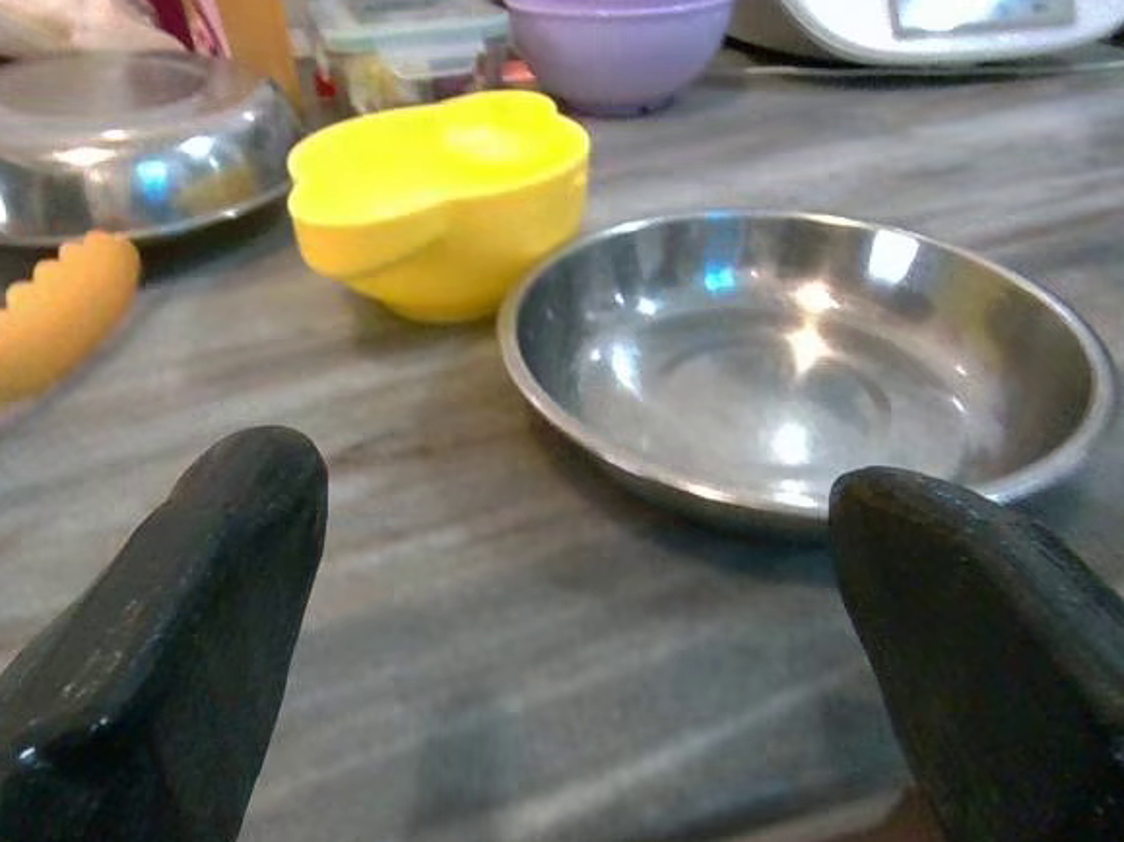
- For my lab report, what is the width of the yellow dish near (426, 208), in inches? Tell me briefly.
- The yellow dish near (426, 208) has a width of 3.7 inches.
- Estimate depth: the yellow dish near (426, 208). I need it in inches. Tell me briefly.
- The depth of the yellow dish near (426, 208) is 9.1 inches.
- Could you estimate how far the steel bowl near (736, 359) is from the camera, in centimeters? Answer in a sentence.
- The steel bowl near (736, 359) lies at roughly 25.1 centimeters from the camera.
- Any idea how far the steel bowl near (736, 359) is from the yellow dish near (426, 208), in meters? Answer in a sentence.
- The segment joining the steel bowl near (736, 359) and the yellow dish near (426, 208) has a length of 0.107 meters.
